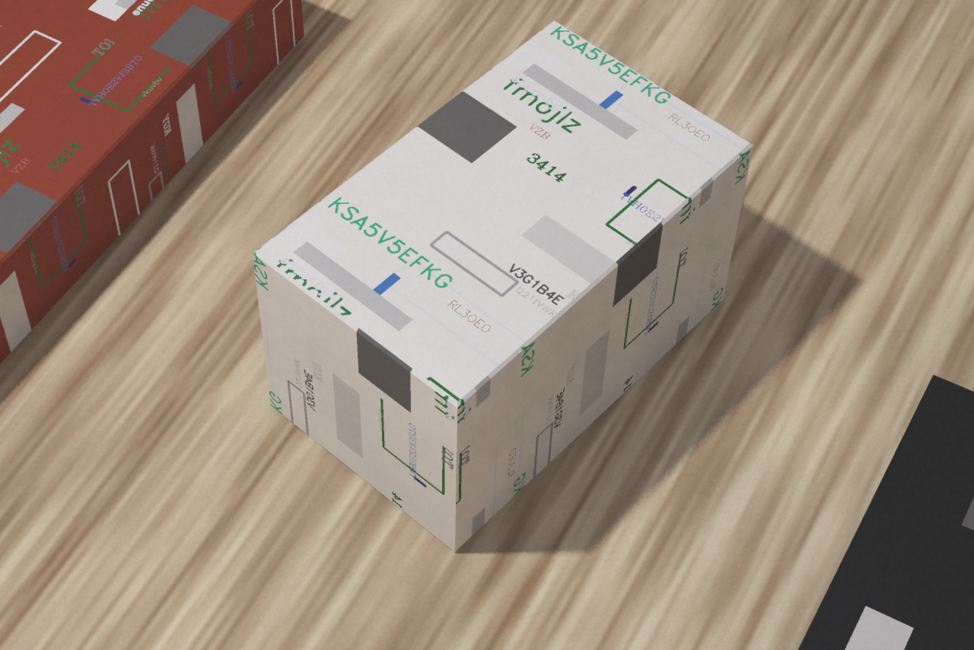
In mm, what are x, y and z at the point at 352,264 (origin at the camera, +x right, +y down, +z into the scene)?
(-34, -15, 464)

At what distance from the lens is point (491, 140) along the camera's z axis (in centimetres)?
49.1

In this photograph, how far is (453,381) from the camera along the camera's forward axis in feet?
1.451

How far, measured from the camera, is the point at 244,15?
0.567m

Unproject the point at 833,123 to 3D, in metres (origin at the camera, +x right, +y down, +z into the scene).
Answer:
(0.110, -0.064, 0.591)

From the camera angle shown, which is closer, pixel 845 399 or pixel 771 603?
pixel 771 603

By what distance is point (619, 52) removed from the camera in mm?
609

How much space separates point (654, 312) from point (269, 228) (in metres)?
0.126

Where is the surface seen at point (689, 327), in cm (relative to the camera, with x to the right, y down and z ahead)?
(5.8, 0.1, 53.6)

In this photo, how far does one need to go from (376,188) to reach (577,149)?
2.14 inches

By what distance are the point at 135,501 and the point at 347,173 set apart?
13.0 cm

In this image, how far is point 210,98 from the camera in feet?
1.869

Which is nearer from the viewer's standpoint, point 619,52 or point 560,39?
point 560,39

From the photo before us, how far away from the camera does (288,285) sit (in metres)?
0.463

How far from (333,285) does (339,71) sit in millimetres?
158

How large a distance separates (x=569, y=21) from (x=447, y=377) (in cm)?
21.1

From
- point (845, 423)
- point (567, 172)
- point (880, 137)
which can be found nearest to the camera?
point (567, 172)

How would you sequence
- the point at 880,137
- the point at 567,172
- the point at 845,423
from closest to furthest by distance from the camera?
the point at 567,172, the point at 845,423, the point at 880,137

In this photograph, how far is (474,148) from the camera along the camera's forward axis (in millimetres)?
489

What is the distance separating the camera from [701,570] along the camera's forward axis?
1.608 ft

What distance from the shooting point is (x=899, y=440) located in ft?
1.696

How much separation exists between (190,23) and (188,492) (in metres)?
0.150

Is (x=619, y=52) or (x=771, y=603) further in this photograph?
(x=619, y=52)
